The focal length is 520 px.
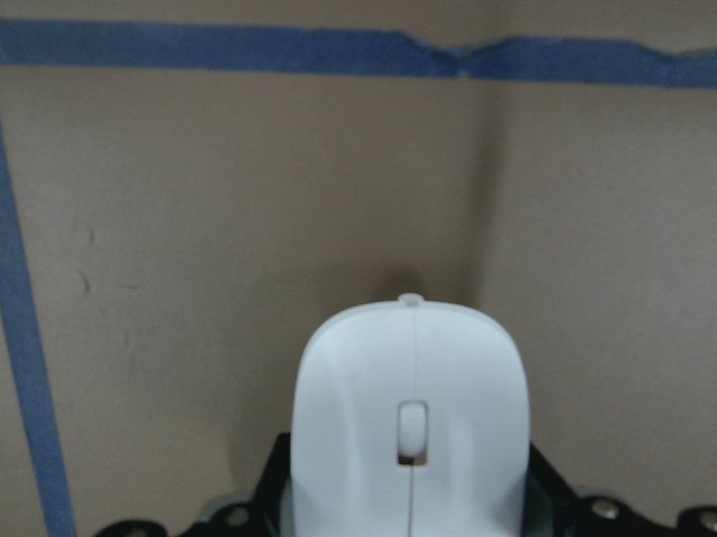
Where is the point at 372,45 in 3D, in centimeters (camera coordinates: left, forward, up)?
(-0.2, 12.1, 5.2)

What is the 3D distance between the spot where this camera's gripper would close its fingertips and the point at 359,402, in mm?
47

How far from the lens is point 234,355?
0.149 metres

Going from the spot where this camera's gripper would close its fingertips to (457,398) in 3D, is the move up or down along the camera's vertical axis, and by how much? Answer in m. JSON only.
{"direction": "up", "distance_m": 0.028}

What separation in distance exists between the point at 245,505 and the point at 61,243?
8.4cm

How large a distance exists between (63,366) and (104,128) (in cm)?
7.1

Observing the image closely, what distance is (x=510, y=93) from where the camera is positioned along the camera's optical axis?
125mm

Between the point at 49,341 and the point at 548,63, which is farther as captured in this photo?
the point at 49,341

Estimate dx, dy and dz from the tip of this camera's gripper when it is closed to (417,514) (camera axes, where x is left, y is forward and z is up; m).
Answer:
(-0.002, -0.033, -0.001)

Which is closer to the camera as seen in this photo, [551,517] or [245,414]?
[551,517]

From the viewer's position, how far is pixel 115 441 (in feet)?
0.521

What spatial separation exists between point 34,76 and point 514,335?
0.460ft

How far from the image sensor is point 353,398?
123mm

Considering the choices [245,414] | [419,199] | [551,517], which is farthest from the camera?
[245,414]

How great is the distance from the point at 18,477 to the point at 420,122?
165 mm

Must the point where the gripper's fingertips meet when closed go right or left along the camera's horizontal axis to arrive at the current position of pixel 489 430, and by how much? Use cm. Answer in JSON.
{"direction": "right", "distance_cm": 1.9}

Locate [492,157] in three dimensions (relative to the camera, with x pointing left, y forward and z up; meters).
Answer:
(-0.032, 0.131, 0.027)

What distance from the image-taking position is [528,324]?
147mm

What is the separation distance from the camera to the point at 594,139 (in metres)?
0.129

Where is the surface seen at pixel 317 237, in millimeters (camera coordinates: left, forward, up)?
(13, 137, 7)

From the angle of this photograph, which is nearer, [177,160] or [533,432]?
[177,160]

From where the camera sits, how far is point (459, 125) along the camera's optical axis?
0.128 meters

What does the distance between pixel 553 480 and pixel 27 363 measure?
14.6 cm

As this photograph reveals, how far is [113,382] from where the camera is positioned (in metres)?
0.152

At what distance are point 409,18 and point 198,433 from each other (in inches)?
5.13

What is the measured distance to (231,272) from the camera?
140 mm

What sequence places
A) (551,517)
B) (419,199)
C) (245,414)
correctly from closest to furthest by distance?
(551,517), (419,199), (245,414)
